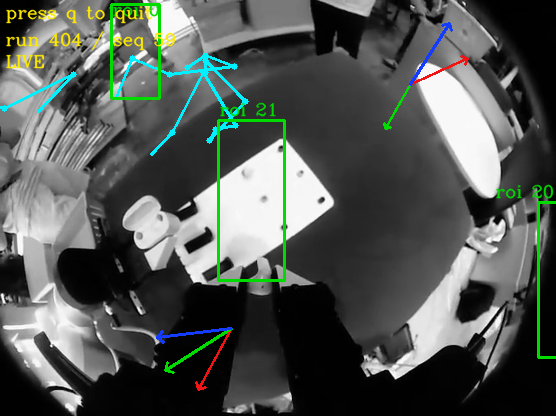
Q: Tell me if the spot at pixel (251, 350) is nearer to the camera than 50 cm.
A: Yes.
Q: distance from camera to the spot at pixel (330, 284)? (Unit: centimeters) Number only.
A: 29.5
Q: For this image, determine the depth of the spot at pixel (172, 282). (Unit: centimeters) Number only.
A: 30.8
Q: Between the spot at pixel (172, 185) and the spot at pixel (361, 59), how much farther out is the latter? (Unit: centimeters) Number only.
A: 79.7
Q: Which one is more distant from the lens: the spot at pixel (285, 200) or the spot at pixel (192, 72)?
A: spot at pixel (192, 72)
